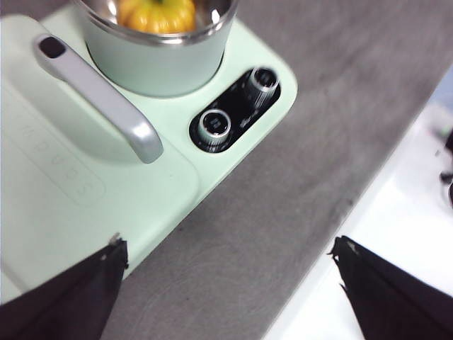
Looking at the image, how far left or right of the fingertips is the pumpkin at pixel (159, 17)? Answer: left by 70 millimetres
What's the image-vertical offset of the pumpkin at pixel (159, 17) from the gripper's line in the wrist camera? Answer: up by 100 millimetres
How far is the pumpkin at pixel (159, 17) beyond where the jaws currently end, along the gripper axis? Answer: roughly 237 millimetres
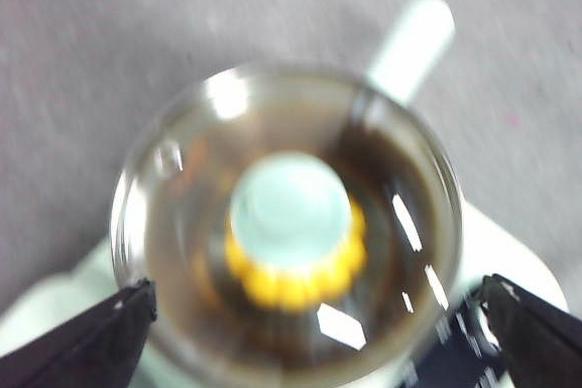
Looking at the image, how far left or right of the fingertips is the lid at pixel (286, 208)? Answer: left by 13 millimetres
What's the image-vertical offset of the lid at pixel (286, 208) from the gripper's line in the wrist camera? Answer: up by 3 millimetres
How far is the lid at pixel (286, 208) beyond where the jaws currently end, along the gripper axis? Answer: roughly 48 millimetres
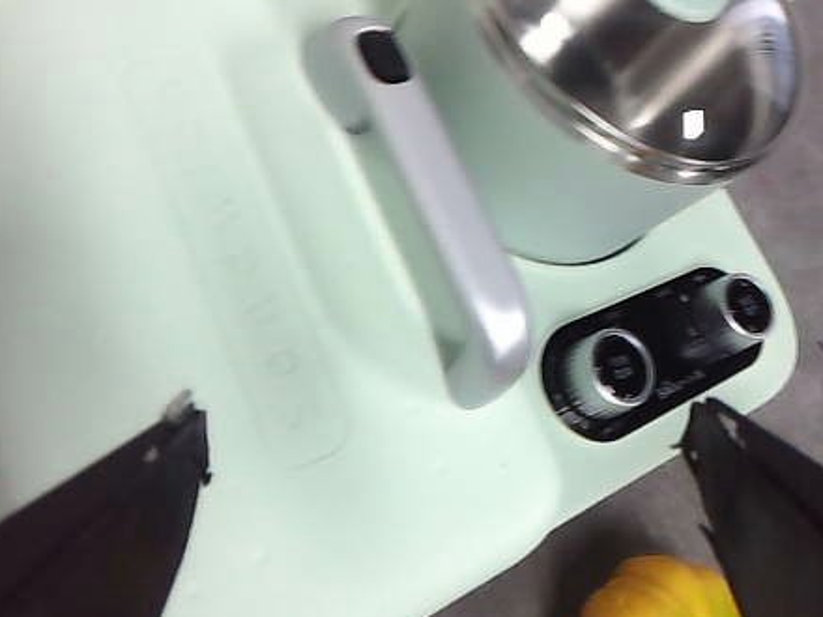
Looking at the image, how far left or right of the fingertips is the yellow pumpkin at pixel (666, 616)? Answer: right by 86 millimetres
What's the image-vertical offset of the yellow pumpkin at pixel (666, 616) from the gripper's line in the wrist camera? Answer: down by 196 millimetres
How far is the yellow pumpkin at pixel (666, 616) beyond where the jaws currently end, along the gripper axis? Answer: roughly 161 millimetres
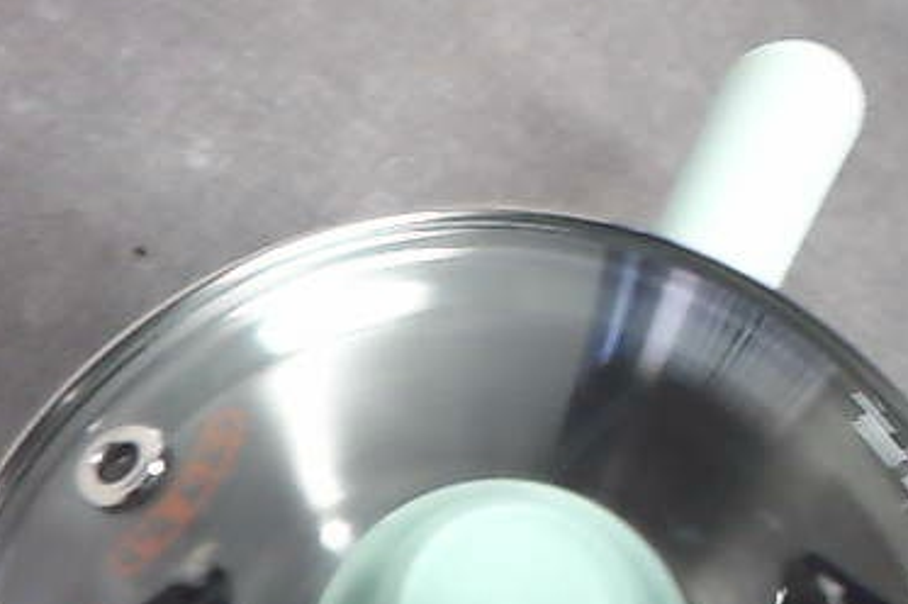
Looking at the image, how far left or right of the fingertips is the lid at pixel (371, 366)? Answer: left by 23 millimetres
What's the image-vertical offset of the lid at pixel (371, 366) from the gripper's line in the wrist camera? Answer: up by 4 millimetres
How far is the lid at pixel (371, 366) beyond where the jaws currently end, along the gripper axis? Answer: roughly 58 millimetres
